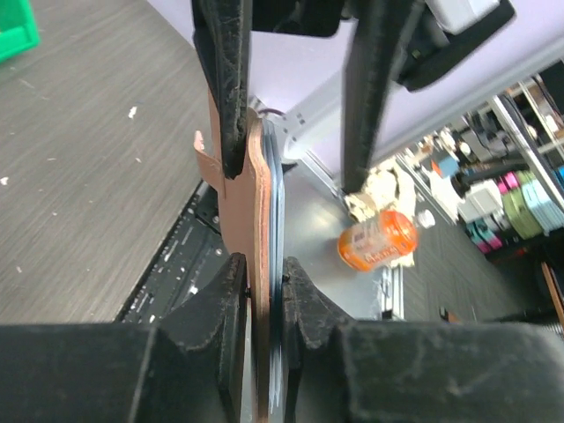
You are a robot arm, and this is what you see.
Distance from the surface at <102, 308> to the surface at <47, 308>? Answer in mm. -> 59
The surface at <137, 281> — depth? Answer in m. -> 0.480
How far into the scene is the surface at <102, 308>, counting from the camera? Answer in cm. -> 43.3
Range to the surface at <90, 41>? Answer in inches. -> 23.6
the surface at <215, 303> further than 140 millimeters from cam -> no
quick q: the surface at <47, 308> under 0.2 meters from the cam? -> no
